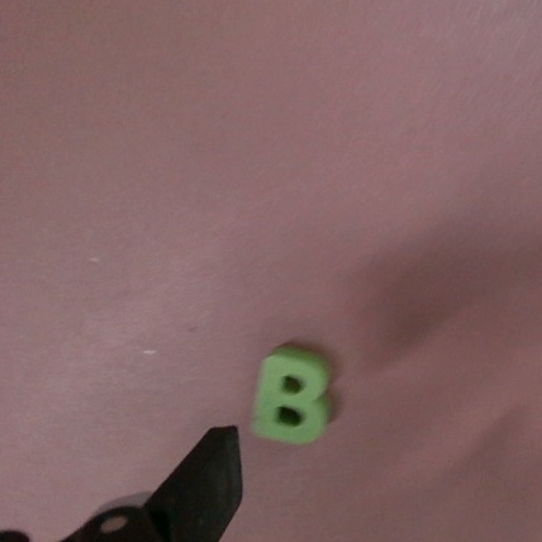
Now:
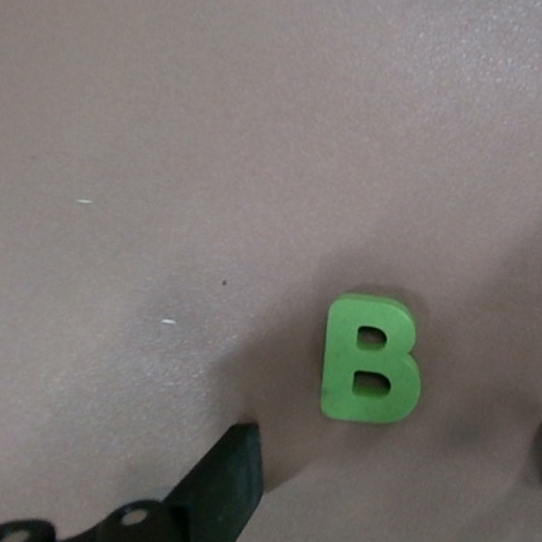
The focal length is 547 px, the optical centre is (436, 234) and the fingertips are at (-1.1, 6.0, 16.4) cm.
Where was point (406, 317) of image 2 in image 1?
[319, 371]
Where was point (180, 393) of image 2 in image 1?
[154, 404]
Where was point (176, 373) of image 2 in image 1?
[152, 390]
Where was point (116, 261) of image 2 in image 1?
[113, 304]
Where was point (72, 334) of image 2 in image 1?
[78, 351]
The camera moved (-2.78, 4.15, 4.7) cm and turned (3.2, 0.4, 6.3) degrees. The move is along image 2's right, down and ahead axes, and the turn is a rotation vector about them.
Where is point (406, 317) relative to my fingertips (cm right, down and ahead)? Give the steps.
In image 1: (319, 371)
Lens distortion: small
Corrected for the turn = (319, 371) rotated by (-3.2, -0.4, -6.3) degrees = (331, 417)
Shift in y = 417 - 317 = 100 px
Pixels from centre = 417 - 234 = 183 px
Depth = (focal length * move down - pixels from centre * move ahead) / shift = (547 * 4.15 - 183 * 4.7) / 100 = (2270.05 - 860.1) / 100 = 1409.95 / 100 = 14.1 cm
Right of the camera = (x - centre x) * depth / focal length = (406 - 436) * 14.1 / 547 = -0.8 cm
Down from the camera = (y - centre y) * depth / focal length = (317 - 234) * 14.1 / 547 = 2.1 cm
From the fingertips = (right, down, depth) - fingertips = (-0.8, 2.1, 14.1) - (-1.1, 6.0, 16.4) = (0.3, -3.9, -2.3) cm
Between the fingers? no
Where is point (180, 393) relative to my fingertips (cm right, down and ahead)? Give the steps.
In image 1: (154, 404)
Lens distortion: small
Corrected for the turn = (154, 404) rotated by (-3.2, -0.4, -6.3) degrees = (166, 470)
Shift in y = 470 - 393 = 77 px
Pixels from centre = 470 - 234 = 236 px
Depth = (focal length * move down - pixels from centre * move ahead) / shift = (547 * 4.15 - 236 * 4.7) / 77 = (2270.05 - 1109.2) / 77 = 1160.85 / 77 = 15.1 cm
Right of the camera = (x - centre x) * depth / focal length = (180 - 436) * 15.1 / 547 = -7.1 cm
Down from the camera = (y - centre y) * depth / focal length = (393 - 234) * 15.1 / 547 = 4.4 cm
From the fingertips = (right, down, depth) - fingertips = (-7.1, 4.4, 15.1) - (-1.1, 6.0, 16.4) = (-6.0, -1.6, -1.3) cm
Between the fingers? no
